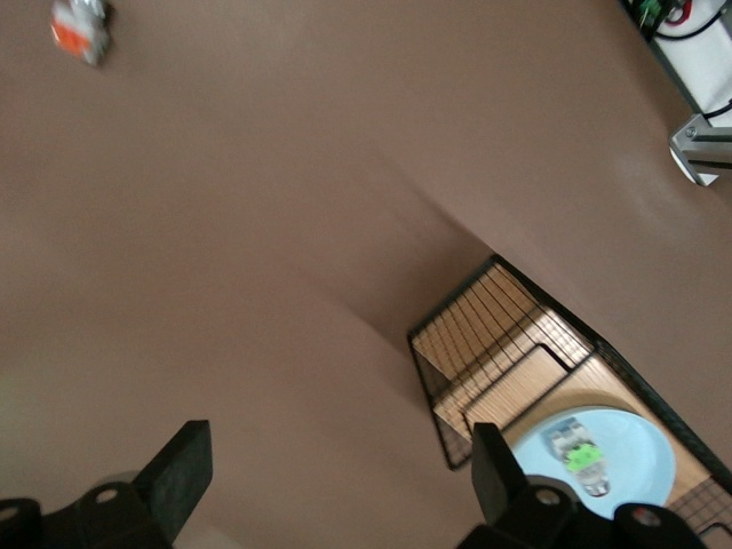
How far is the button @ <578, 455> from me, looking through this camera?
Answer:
Roughly 0.434 meters from the viewpoint.
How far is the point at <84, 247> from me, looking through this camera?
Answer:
Roughly 0.530 meters from the viewpoint.
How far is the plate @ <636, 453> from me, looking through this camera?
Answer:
Roughly 0.453 meters from the viewpoint.
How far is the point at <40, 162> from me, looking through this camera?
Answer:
Roughly 0.498 meters from the viewpoint.
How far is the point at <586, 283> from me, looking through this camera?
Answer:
Roughly 0.573 meters from the viewpoint.
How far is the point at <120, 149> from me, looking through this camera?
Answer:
Roughly 0.498 meters from the viewpoint.
